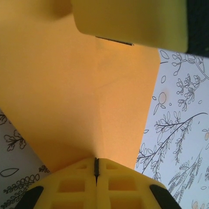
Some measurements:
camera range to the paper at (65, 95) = 8 cm
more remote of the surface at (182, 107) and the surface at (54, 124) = the surface at (182, 107)
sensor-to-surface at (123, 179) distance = 7 cm
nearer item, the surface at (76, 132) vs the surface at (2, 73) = the surface at (2, 73)
